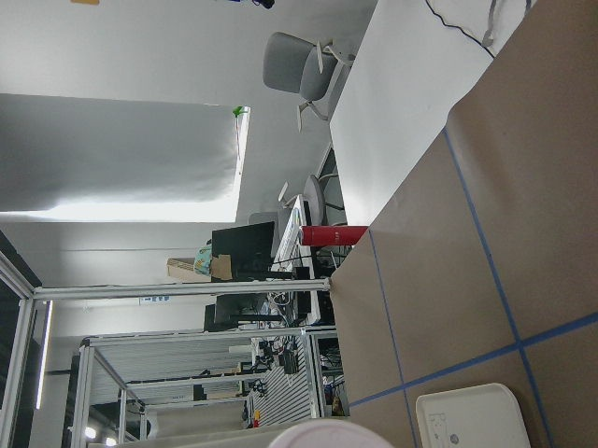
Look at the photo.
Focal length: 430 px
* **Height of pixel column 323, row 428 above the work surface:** 16 inches
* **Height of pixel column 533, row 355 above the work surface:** 0 inches
